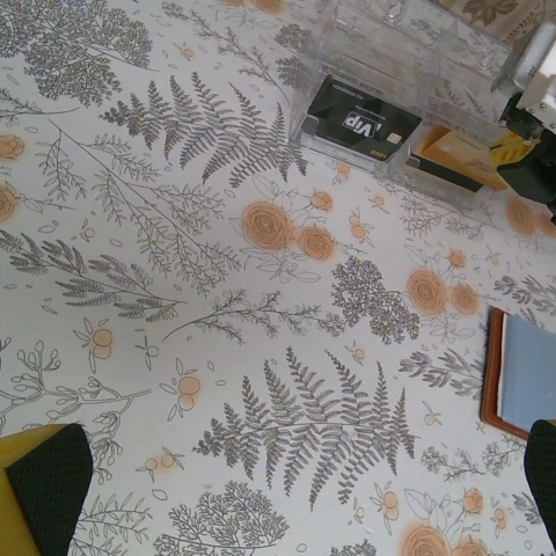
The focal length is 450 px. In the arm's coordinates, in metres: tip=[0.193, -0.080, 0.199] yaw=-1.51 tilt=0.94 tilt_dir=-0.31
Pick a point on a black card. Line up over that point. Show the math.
Black card: pixel (357, 121)
Where the gripper would land: (158, 462)
Offset right in the image: about 0.120 m
Offset up in the image: about 0.250 m
Image right, in the arm's axes = (cos(yaw), sin(yaw)) = (cos(-1.51), sin(-1.51)) = (0.061, -0.998)
Image up, in the arm's axes = (-sin(yaw), cos(yaw)) = (0.998, 0.061)
Move = offset right * image right + offset up * image up = 0.120 * (0.061, -0.998) + 0.250 * (0.998, 0.061) = (0.257, -0.105) m
Goal = tip + move = (0.193, -0.080) + (0.257, -0.105) = (0.450, -0.185) m
Distance to move = sqrt(0.257^2 + (-0.105)^2) = 0.278 m
Already lined up (within 0.02 m)? 0.278 >= 0.02, so no
